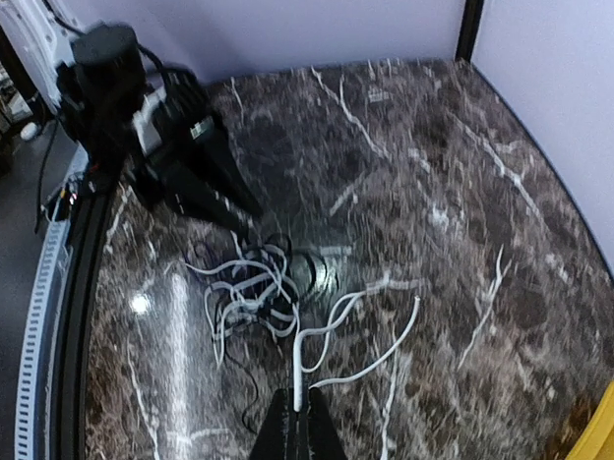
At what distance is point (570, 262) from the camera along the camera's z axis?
0.36 m

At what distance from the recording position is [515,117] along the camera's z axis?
52.3 cm

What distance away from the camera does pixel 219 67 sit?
64.2 centimetres

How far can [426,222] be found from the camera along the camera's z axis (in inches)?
16.19

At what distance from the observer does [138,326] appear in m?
0.35

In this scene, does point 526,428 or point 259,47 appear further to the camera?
point 259,47

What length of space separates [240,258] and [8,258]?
0.42 m

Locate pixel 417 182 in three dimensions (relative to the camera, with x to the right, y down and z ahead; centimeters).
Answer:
(15.3, -6.6, 44.7)

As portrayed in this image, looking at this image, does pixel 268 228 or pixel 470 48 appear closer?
pixel 268 228

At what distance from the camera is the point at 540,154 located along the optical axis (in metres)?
0.47

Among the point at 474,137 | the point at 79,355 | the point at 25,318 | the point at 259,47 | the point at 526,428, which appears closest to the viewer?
the point at 526,428

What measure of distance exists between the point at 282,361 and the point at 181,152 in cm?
22.5

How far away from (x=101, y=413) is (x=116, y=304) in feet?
0.45

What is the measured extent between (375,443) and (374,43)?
2.354 feet

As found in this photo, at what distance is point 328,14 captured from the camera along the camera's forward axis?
1.896 ft

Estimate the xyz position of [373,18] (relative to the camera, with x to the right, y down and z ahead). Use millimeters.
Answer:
(141, -438, 596)

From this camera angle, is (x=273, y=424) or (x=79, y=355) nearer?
(x=273, y=424)

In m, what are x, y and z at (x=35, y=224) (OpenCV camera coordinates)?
(-0.462, -0.010, 0.447)

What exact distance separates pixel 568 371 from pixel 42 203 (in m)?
0.82

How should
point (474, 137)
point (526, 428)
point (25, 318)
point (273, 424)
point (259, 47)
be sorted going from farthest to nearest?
point (259, 47), point (474, 137), point (25, 318), point (526, 428), point (273, 424)

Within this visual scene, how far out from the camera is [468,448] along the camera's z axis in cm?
26.3

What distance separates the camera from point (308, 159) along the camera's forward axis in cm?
48.0

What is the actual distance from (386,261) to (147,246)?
1.005 feet
